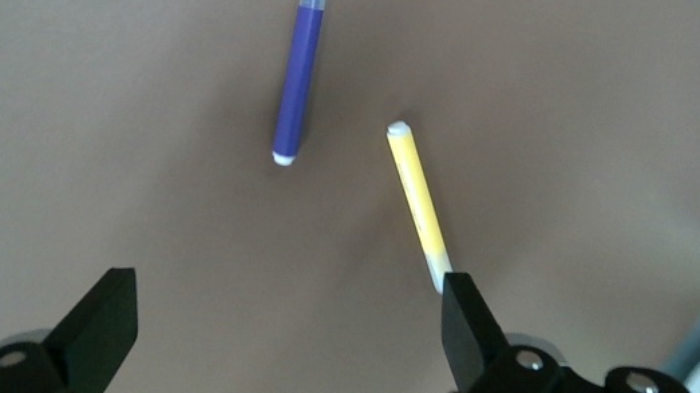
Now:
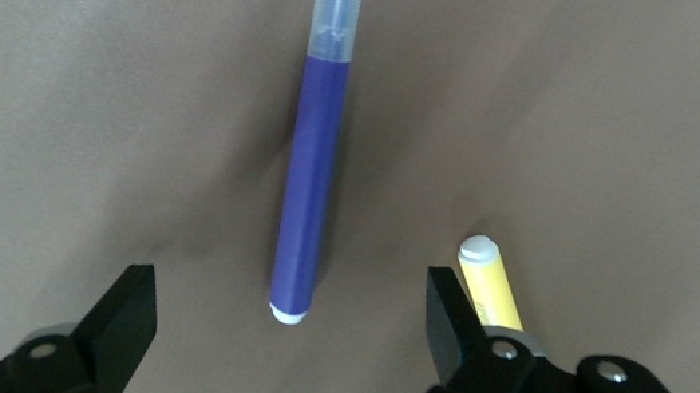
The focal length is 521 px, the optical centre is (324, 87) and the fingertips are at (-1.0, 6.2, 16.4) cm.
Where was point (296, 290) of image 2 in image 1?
[289, 142]
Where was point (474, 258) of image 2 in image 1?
[396, 133]
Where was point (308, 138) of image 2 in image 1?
[298, 53]
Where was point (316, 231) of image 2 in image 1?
[302, 108]
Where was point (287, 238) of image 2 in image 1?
[284, 112]
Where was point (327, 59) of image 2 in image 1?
[310, 7]
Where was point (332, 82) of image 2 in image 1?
[313, 21]
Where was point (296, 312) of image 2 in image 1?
[289, 154]
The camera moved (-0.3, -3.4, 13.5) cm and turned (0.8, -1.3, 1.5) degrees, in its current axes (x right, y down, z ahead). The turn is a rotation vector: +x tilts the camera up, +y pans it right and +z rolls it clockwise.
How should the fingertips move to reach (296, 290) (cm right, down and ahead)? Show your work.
Same point in image 1: (289, 142)
Lens distortion: small
Without the rotation = (289, 142) rotated by (-0.8, 1.3, -1.5) degrees = (302, 150)
Shift in y = 150 - 290 = -140 px
Pixels from centre = 150 - 87 = 63 px
Depth = (focal length * move down - pixels from centre * move ahead) / shift = (521 * (-3.4) - 63 * 13.5) / (-140) = (-1771.4 - 850.5) / (-140) = -2621.9 / (-140) = 18.7 cm
Right of the camera = (x - centre x) * depth / focal length = (296 - 324) * 18.7 / 521 = -1.0 cm
Down from the camera = (y - centre y) * depth / focal length = (290 - 87) * 18.7 / 521 = 7.3 cm
From the fingertips = (right, down, depth) - fingertips = (-1.0, 7.3, 18.7) - (-1.0, 6.2, 16.4) = (0.0, 1.1, 2.3) cm
Between the fingers? no
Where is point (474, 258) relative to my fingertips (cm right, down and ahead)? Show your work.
Same point in image 1: (396, 133)
Lens distortion: small
Without the rotation = (396, 133) rotated by (-0.8, 1.3, -1.5) degrees = (409, 138)
Shift in y = 138 - 258 = -120 px
Pixels from centre = 138 - 87 = 51 px
Depth = (focal length * move down - pixels from centre * move ahead) / shift = (521 * (-3.4) - 51 * 13.5) / (-120) = (-1771.4 - 688.5) / (-120) = -2459.9 / (-120) = 20.5 cm
Right of the camera = (x - centre x) * depth / focal length = (474 - 324) * 20.5 / 521 = 5.9 cm
Down from the camera = (y - centre y) * depth / focal length = (258 - 87) * 20.5 / 521 = 6.7 cm
From the fingertips = (right, down, depth) - fingertips = (5.9, 6.7, 20.5) - (-1.0, 6.2, 16.4) = (6.9, 0.5, 4.1) cm
Between the fingers? no
